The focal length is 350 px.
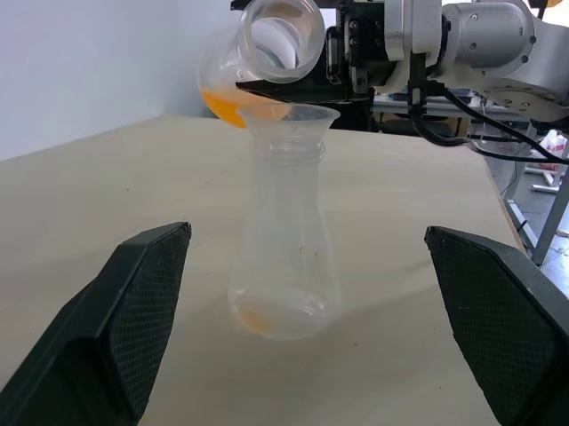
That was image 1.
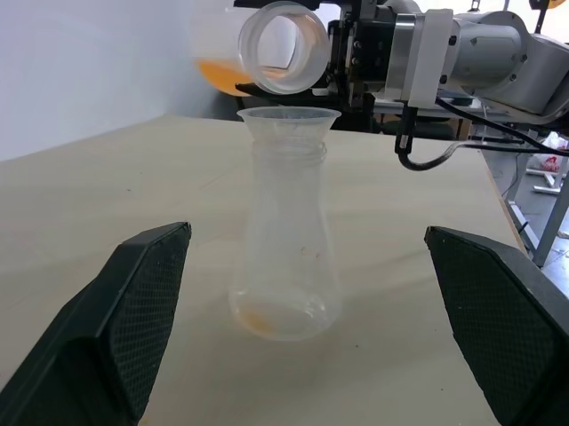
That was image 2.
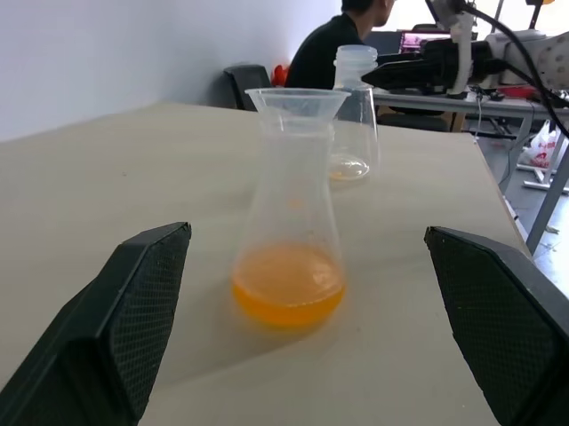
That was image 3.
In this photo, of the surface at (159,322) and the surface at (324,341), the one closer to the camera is the surface at (159,322).
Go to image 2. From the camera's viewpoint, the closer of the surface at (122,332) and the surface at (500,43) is the surface at (122,332).
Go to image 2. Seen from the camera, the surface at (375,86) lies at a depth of two hundred thirty-one millimetres.
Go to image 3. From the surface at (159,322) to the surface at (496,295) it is seventy-one millimetres.
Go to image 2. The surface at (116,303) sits sixty-one millimetres from the camera.
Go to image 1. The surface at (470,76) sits two hundred forty-eight millimetres from the camera.
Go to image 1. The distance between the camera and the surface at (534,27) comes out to two hundred thirty-four millimetres.
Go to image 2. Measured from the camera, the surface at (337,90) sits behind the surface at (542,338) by one hundred seventy-nine millimetres.
